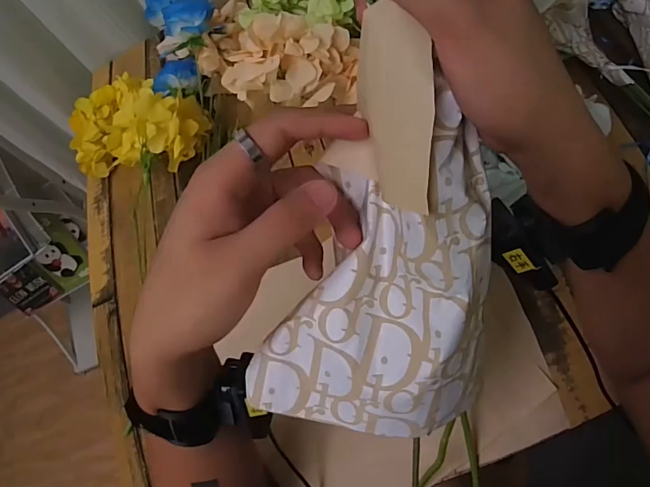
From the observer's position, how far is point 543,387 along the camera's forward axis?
38.9 cm

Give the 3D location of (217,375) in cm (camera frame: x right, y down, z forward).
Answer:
(-7.2, 8.7, 30.0)

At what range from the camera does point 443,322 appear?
0.23 metres

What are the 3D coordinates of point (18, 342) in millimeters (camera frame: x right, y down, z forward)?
(-1179, 378, 1510)

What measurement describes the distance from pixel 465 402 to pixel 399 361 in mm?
70

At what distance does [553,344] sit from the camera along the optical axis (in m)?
0.40

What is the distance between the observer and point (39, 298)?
123.5 centimetres

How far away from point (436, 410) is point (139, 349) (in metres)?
0.17

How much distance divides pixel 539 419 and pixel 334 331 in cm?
25.3

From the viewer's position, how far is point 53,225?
3.679 ft

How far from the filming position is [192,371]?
26.5 cm

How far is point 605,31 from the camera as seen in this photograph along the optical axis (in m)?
0.49

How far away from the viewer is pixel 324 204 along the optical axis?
233 millimetres

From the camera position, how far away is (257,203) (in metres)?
0.27

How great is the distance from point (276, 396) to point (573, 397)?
0.28 m

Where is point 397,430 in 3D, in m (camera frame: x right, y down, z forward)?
(0.042, 0.114, 0.270)
